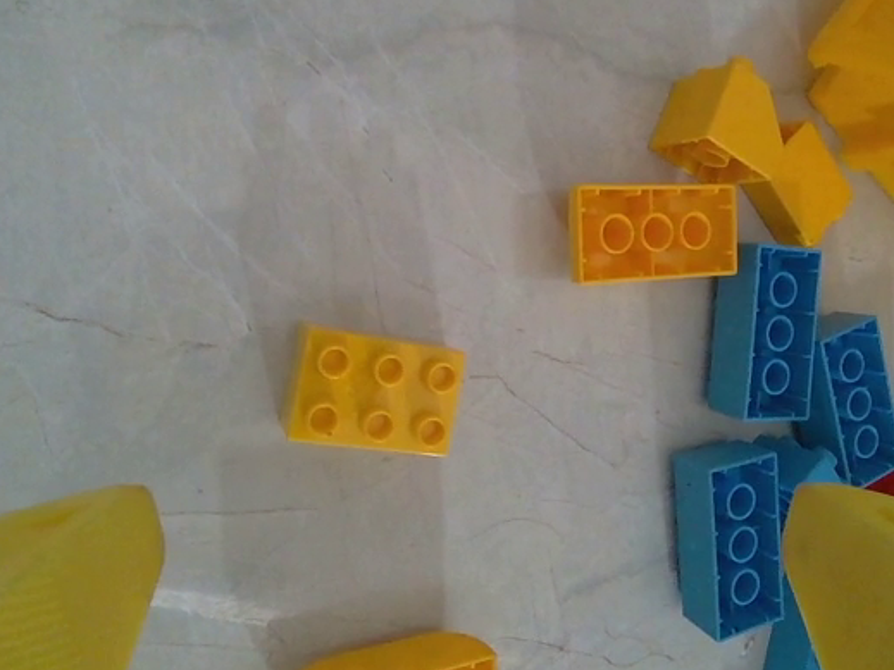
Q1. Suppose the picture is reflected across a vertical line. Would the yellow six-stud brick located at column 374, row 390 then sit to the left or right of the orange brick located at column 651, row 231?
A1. Right

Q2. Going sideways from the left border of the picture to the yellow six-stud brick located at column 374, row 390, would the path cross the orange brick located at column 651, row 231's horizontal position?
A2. No

